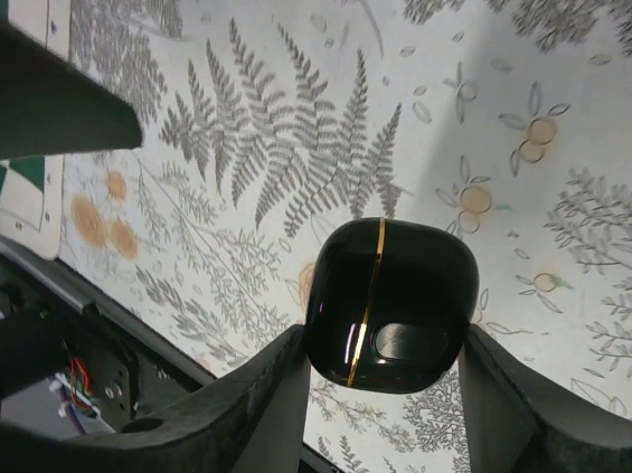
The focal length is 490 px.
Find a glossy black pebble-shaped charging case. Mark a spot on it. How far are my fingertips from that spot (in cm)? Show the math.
Where the fingertips would meet: at (384, 333), depth ≈ 14.9 cm
Glossy black pebble-shaped charging case: at (394, 291), depth ≈ 12.2 cm
Ahead = object depth − fingertip depth = 12.2 − 14.9 = -2.7 cm
Right of the fingertips ≈ 0.3 cm
Down from the fingertips ≈ -1.4 cm
Straight-line distance = √(ahead² + right² + down²) = √((-2.7)² + 0.3² + (-1.4)²) = 3.1 cm
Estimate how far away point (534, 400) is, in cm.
8.5
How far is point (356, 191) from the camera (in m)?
0.223
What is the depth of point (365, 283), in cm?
12.2
